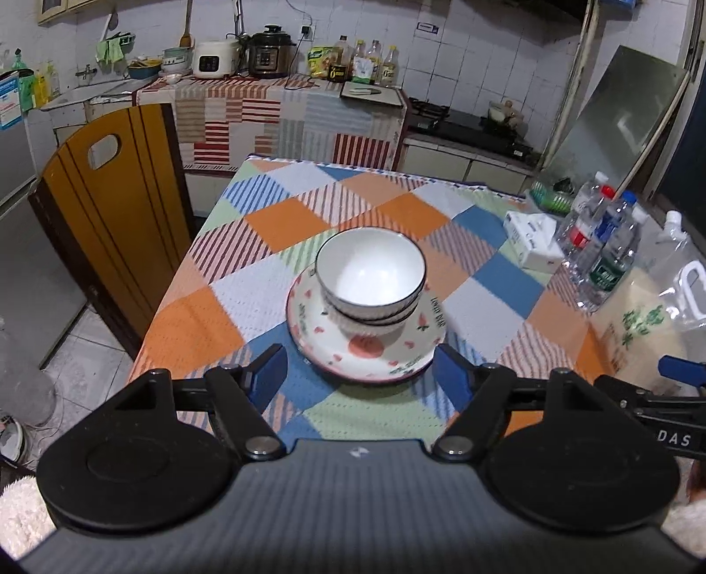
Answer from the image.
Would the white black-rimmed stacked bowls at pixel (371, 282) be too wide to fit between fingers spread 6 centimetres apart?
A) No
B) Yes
B) Yes
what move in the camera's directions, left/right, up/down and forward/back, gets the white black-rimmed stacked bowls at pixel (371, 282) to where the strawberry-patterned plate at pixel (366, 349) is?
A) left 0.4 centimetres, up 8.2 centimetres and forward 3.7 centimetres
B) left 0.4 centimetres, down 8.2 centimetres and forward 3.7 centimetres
B) left 0.4 centimetres, down 8.2 centimetres and forward 3.7 centimetres
